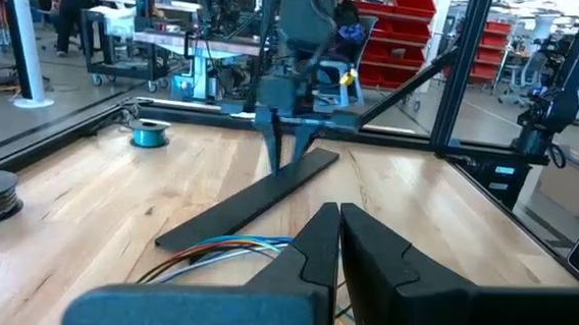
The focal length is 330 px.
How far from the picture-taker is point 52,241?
0.35 metres

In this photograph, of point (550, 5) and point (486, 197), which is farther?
point (550, 5)

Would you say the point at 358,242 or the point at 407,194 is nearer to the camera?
the point at 358,242

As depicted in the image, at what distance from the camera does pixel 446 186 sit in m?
0.60

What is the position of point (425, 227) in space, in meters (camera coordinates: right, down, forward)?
(0.195, 0.093, 0.462)

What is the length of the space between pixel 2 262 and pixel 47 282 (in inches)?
2.26

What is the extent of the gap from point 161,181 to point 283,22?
292 mm

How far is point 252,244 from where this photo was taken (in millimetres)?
379

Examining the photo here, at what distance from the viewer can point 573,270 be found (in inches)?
15.10

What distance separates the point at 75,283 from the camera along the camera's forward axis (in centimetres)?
30.7

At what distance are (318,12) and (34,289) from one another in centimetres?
37.9

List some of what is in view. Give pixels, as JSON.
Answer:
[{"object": "cables", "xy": [222, 250]}]

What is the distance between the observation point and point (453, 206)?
0.53 meters

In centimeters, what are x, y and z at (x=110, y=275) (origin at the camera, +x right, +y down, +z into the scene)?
(-16.9, 10.7, 32.0)

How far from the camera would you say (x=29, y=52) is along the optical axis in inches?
124.84

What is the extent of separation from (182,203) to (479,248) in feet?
1.32

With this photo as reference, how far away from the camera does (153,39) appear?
7.714 feet

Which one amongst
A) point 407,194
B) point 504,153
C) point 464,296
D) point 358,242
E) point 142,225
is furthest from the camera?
point 504,153
